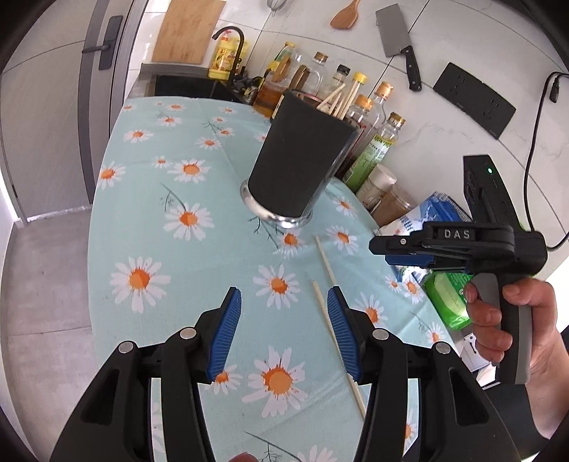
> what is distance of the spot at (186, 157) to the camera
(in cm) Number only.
32.5
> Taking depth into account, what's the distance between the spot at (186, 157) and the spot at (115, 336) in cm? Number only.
29.3
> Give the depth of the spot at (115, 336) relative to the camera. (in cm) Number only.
13.2
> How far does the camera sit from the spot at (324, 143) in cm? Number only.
22.7
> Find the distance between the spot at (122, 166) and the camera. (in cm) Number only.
25.3
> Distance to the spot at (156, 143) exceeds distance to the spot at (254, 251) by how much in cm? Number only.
5.9
